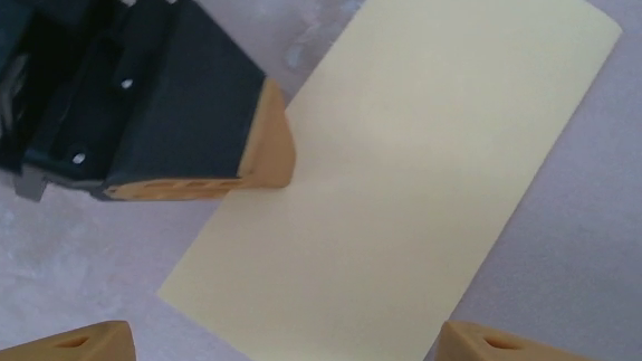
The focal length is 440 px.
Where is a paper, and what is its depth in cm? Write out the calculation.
Pixel: (432, 113)
Edge pixels: (296, 99), (498, 234)
Apparent size = sqrt((498 - 296)**2 + (234 - 99)**2) = 243 px
Actual size ~ 10.7 cm
Distance = focal length * actual size / apparent size = 440 * 10.7 / 243 = 19.4 cm
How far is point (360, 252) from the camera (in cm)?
18.7
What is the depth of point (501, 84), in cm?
19.4
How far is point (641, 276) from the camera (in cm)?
16.2
